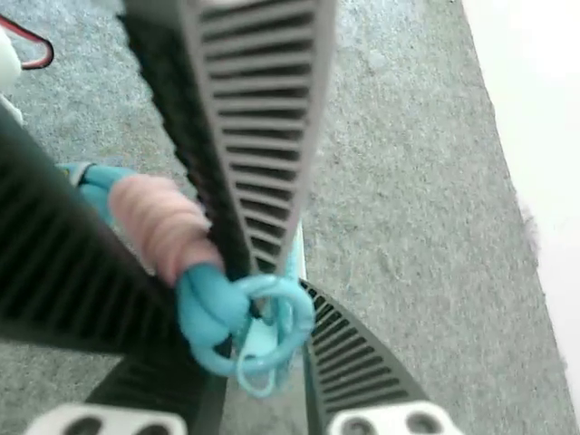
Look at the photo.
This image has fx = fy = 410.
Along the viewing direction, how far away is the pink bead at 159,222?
The pink bead at 159,222 sits about 103 mm away.
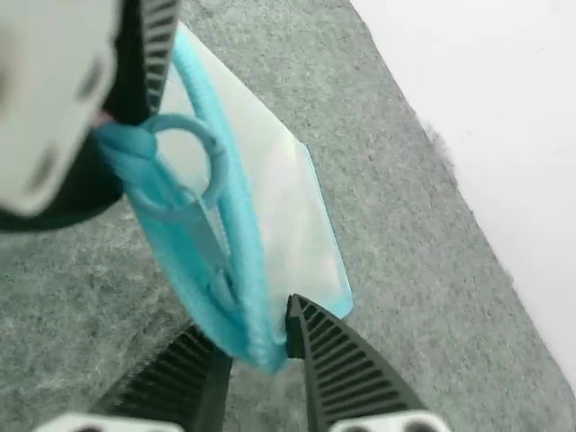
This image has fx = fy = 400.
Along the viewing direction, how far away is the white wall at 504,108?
The white wall at 504,108 sits about 344 mm away.
